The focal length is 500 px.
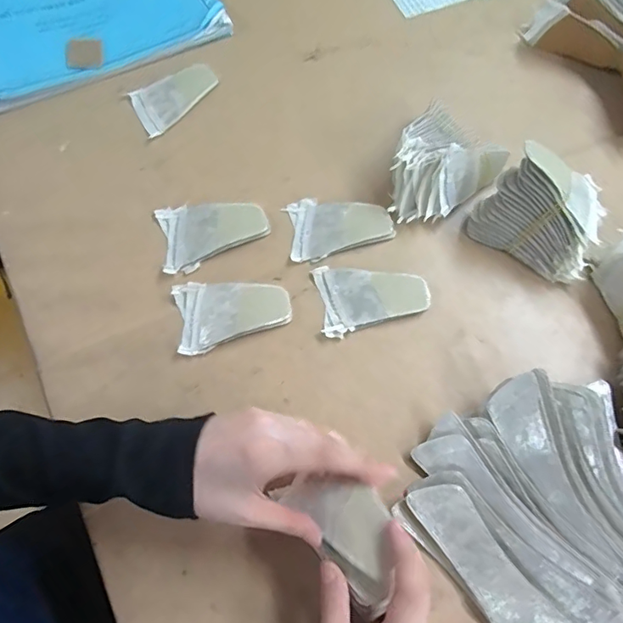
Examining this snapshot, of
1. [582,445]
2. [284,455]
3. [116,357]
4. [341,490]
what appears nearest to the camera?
[284,455]

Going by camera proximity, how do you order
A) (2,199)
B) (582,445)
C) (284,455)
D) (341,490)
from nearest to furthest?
(284,455)
(341,490)
(582,445)
(2,199)

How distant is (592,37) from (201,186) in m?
0.44

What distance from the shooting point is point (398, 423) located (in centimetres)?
41.0

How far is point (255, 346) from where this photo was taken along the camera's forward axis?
1.397 feet

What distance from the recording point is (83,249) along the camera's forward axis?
45.2cm

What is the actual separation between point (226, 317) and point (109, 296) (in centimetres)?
10.7

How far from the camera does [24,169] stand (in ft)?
1.55

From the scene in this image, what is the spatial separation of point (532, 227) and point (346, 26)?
31.0 cm

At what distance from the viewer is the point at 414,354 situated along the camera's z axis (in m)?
0.43

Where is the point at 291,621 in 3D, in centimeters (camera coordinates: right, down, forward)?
(-1.4, 21.8, 35.3)

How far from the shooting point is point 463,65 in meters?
0.54

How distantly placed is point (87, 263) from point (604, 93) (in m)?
0.56

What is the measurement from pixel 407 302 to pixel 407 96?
0.23m

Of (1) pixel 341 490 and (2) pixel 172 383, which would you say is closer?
(1) pixel 341 490

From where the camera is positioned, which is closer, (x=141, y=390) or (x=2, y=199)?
(x=141, y=390)

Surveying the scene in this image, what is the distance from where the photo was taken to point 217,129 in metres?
0.50

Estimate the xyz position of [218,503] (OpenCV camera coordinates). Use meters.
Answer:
(-0.056, 0.117, 0.306)

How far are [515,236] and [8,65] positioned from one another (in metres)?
0.50

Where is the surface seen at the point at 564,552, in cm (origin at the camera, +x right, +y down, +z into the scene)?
(17.4, 16.6, 34.7)

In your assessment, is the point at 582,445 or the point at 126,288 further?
the point at 126,288

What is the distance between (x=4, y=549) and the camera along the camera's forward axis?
0.47 metres

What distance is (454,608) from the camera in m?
0.36
